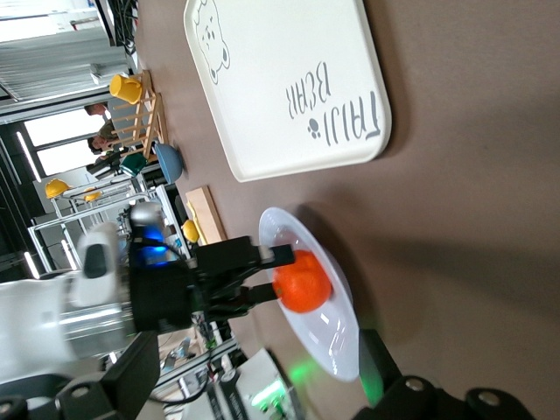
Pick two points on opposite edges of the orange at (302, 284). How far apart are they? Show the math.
True size ~ 6.1 cm
Edges: (287, 265), (320, 306)
Apparent size = sqrt((320 - 287)**2 + (306 - 265)**2) = 53 px
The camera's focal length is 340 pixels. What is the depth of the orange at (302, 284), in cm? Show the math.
Depth = focal length * true size / apparent size = 340 * 6.1 / 53 = 39.1 cm
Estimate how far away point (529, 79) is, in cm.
15.1
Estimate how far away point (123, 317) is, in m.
0.34
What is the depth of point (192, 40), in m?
0.53
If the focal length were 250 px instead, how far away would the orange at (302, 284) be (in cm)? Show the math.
Depth = focal length * true size / apparent size = 250 * 6.1 / 53 = 28.8 cm
